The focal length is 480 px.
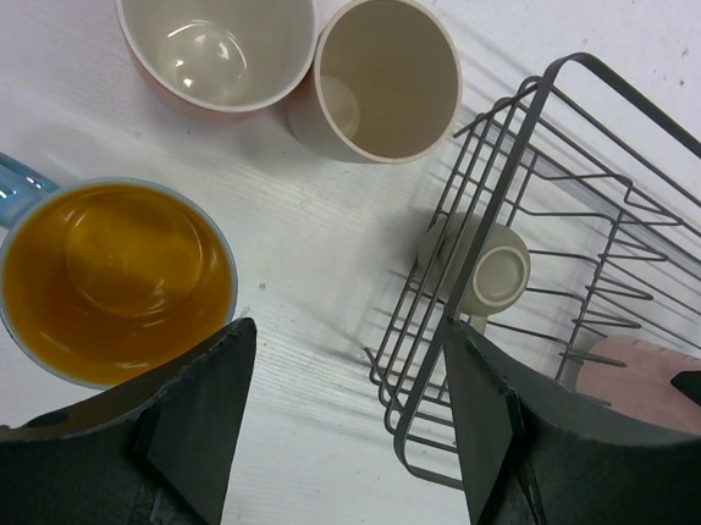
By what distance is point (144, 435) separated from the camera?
78 millimetres

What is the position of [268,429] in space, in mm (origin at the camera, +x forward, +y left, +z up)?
(339, 58, -118)

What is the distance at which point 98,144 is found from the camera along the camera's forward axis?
279mm

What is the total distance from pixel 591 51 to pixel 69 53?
39.2cm

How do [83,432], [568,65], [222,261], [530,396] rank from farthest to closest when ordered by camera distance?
[568,65] → [222,261] → [530,396] → [83,432]

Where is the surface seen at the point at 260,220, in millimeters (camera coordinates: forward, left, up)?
(318, 59, 28)

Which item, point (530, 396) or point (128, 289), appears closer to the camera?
point (530, 396)

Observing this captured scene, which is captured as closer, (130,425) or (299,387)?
(130,425)

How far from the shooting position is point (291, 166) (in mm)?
321

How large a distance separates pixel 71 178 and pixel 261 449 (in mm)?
214

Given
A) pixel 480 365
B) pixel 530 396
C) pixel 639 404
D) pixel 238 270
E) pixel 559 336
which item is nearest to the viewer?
pixel 530 396

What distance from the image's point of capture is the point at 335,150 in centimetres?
25.2

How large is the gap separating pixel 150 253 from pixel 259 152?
0.304 ft

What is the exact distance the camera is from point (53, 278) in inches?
9.58

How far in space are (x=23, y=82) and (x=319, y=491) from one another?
32.6 cm

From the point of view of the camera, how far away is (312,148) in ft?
1.007

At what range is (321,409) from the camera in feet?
1.154

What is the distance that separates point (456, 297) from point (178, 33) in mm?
222

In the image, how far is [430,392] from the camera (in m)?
0.381

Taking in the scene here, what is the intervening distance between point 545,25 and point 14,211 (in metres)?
0.386

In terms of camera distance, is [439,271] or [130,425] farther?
[439,271]

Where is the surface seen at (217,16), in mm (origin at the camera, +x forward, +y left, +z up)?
(285, 78, 146)

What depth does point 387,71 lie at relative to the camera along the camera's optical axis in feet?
0.916
